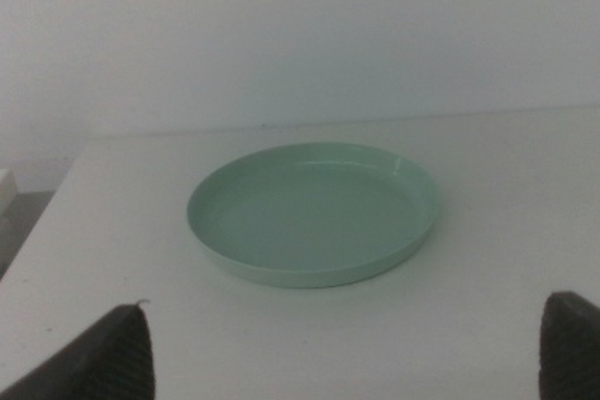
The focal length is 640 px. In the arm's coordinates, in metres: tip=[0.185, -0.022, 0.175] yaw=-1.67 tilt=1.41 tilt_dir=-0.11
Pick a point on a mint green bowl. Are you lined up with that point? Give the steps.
Mint green bowl: at (314, 211)
Spot straight below the gripper: below the image
Gap right in the image ≈ -0.011 m
Gap up in the image ≈ 0.319 m
Image right, in the arm's axes = (cos(yaw), sin(yaw)) = (cos(-1.67), sin(-1.67)) = (-0.099, -0.995)
Image up, in the arm's axes = (-sin(yaw), cos(yaw)) = (0.995, -0.099)
Move = gap right × image right + gap up × image up = -0.011 × (-0.099, -0.995) + 0.319 × (0.995, -0.099) = (0.318, -0.021) m
Target = tip + move = (0.185, -0.022) + (0.318, -0.021) = (0.503, -0.043) m
Distance to move = √(0.318² + (-0.021)²) = 0.319 m
Lined up (within 0.02 m)? 0.319 ≥ 0.02, so no
